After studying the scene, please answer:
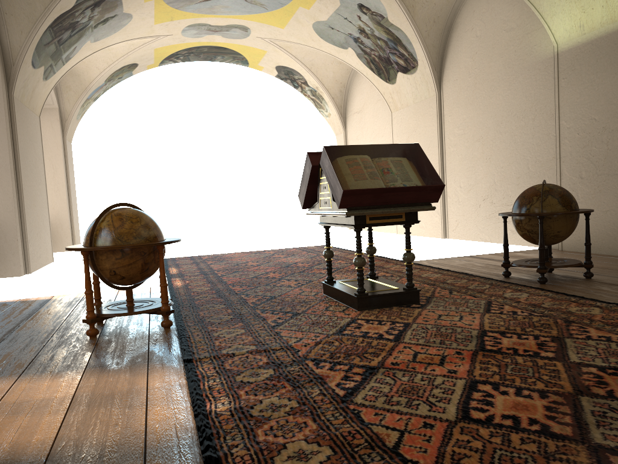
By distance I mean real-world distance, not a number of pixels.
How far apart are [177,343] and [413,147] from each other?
3605 millimetres

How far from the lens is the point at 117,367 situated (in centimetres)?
462

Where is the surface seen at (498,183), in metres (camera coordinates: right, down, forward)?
(4.68, -1.46, 13.19)

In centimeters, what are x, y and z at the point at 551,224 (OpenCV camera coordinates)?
(336, -25, 743)

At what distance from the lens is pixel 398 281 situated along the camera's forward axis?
324 inches

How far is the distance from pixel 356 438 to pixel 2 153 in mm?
11996

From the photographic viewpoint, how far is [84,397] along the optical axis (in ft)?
12.9

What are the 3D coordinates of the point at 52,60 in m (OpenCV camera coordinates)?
(-6.83, -4.83, 14.22)

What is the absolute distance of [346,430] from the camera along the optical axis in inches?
119

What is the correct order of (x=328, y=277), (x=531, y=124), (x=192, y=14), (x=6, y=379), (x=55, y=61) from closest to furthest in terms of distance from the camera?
(x=6, y=379)
(x=328, y=277)
(x=531, y=124)
(x=55, y=61)
(x=192, y=14)

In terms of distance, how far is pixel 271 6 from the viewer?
54.1 feet

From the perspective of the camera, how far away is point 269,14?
1712cm

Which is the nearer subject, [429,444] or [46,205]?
[429,444]

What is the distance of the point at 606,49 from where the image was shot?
9.74 m

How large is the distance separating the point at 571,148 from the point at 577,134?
0.97ft

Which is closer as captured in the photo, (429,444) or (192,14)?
(429,444)

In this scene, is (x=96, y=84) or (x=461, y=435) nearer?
(x=461, y=435)

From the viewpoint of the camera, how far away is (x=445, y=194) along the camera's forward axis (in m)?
15.6

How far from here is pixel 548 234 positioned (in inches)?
296

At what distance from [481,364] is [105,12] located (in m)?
14.1

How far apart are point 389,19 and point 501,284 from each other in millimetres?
10030

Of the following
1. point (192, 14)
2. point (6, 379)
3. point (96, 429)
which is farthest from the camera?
point (192, 14)

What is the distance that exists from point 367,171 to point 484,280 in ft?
9.68
